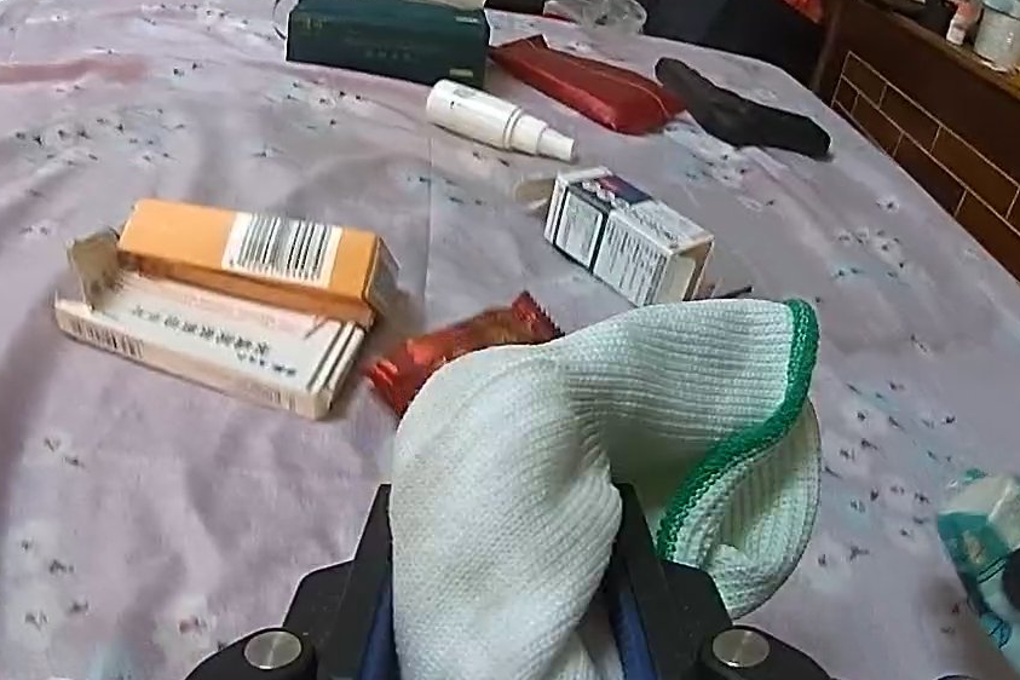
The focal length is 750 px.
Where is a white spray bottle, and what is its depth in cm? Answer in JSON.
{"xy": [495, 117], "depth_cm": 44.1}
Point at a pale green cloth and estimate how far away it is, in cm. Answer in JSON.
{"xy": [574, 478], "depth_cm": 9.6}
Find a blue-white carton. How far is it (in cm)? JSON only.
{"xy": [628, 236], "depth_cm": 32.8}
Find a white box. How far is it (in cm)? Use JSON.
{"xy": [211, 345], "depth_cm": 24.2}
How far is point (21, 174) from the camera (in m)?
0.330
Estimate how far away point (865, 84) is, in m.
1.183
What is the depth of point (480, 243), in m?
0.356
